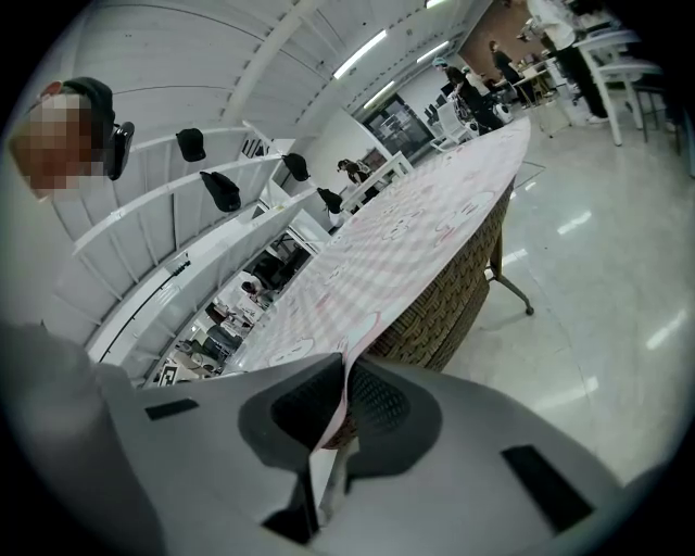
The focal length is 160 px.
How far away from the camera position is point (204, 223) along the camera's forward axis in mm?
923

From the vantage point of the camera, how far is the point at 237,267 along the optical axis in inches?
38.22

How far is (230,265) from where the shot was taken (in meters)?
0.81

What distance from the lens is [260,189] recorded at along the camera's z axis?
1.28 meters

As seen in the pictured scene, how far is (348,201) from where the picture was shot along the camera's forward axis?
1376mm

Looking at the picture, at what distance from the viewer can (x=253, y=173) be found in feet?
3.21

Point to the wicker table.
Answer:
[456,305]
